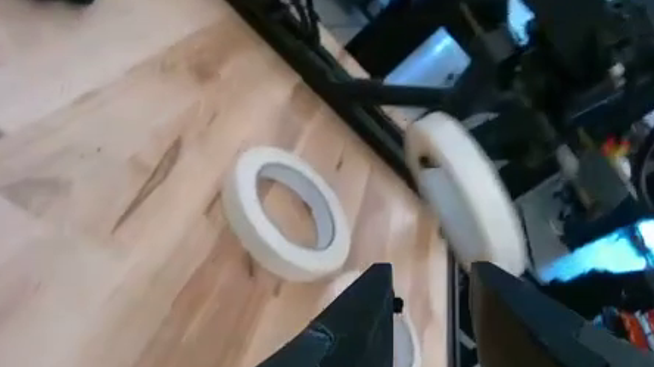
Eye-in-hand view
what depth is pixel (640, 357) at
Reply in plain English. Around 0.058 meters.
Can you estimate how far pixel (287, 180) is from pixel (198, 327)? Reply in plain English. It comes to 0.165 meters.
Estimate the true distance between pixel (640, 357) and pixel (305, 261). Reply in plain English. Close to 0.299 meters.
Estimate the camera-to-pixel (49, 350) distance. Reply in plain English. 0.222 meters or so.
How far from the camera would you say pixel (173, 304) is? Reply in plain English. It's roughly 0.277 meters from the lens.
